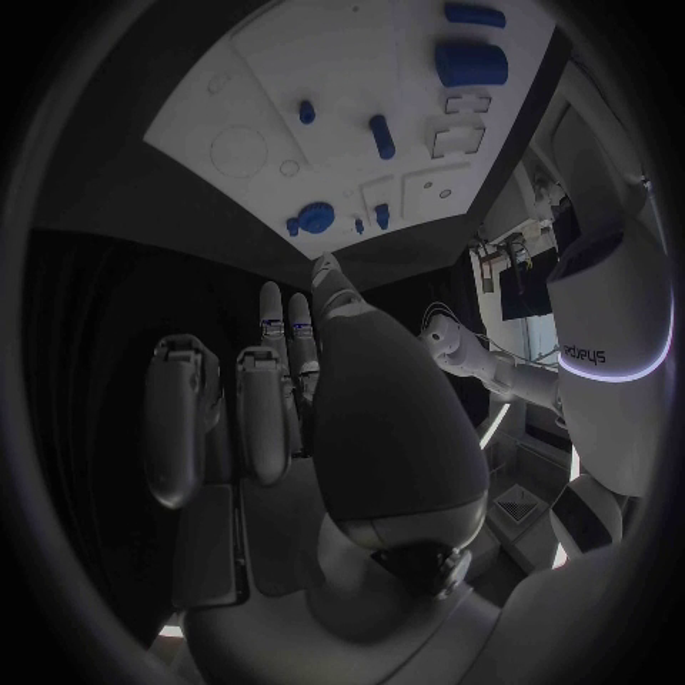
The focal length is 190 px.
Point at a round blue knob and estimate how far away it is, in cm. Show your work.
Location: (317, 217)
Opposite edges: (316, 203), (316, 233)
Apparent size = 233 - 203 = 30 px
True size ≈ 4.2 cm
Depth = focal length × true size / apparent size = 190 × 4.2 / 30 = 26.6 cm
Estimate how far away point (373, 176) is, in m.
0.23
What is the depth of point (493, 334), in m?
2.49
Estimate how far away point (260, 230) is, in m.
0.29
